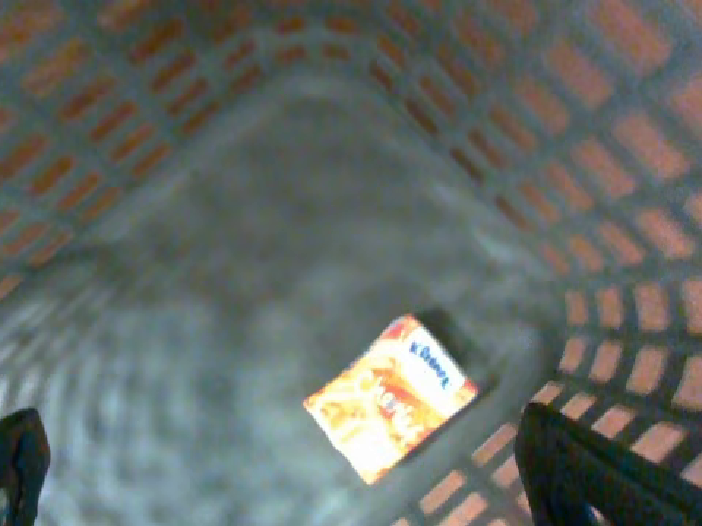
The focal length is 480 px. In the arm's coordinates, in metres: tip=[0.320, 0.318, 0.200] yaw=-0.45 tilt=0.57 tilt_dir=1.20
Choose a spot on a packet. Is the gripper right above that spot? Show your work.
Packet: at (402, 389)
Spot straight below the gripper: (297, 357)
Gap right in the picture ≈ 0.054 m
Gap up in the picture ≈ -0.013 m
Picture right, in the arm's axes = (cos(yaw), sin(yaw)) = (cos(-0.45), sin(-0.45)) = (0.900, -0.435)
Picture up, in the arm's axes = (-sin(yaw), cos(yaw)) = (0.435, 0.900)
Move = gap right * picture right + gap up * picture up = 0.054 * (0.900, -0.435) + (-0.013) * (0.435, 0.900) = (0.043, -0.035) m
Target = tip + move = (0.320, 0.318) + (0.043, -0.035) = (0.363, 0.283) m
Distance to move = sqrt(0.043^2 + (-0.035)^2) = 0.055 m
Lined up (within 0.02 m)? 0.055 >= 0.02, so no
